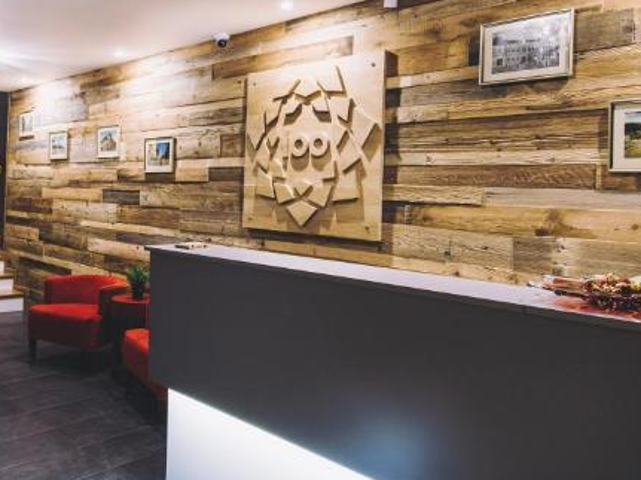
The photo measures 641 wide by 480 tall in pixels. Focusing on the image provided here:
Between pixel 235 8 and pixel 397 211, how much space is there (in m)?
1.88

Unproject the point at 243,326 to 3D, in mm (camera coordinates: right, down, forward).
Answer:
(-339, 343, 2461)

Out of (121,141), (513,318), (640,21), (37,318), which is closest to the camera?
(513,318)

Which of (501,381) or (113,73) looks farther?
(113,73)

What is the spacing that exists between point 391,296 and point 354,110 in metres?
2.31

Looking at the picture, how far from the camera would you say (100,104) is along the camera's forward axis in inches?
241

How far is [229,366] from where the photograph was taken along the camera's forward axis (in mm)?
2541

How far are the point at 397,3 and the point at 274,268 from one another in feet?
7.87

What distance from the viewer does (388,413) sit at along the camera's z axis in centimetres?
206

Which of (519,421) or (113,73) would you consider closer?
(519,421)

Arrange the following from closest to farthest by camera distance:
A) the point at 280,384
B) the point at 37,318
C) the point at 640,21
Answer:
the point at 280,384, the point at 640,21, the point at 37,318

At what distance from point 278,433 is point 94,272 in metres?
4.55

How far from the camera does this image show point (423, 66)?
383cm

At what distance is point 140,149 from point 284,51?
198cm

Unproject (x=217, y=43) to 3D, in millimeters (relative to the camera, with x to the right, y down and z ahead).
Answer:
(-915, -1713, 4986)

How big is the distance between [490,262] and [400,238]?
0.55 meters

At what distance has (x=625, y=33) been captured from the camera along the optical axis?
10.5 ft

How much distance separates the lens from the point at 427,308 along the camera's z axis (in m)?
1.92

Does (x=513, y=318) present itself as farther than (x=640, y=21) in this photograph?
No

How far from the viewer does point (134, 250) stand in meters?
5.83

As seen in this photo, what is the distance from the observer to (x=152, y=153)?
5544 millimetres

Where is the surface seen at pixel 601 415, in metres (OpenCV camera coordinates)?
(0.65, 0.41, 1.68)

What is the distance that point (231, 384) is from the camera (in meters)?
2.54
